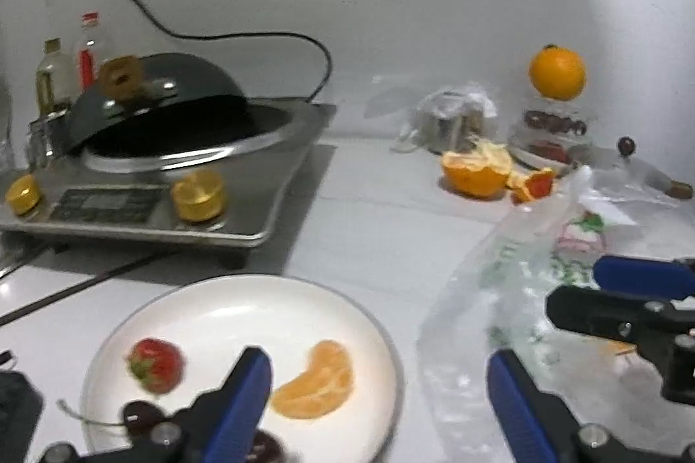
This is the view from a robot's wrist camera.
Which side of the strawberry at [156, 366] is the inner side, facing the orange segment, in the image, left or right? Format: JSON
Answer: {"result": "right"}
Suppose the camera faces due south. Is the orange segment on the west or east side of the strawberry at [156, 366]? Format: JSON
Answer: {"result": "west"}
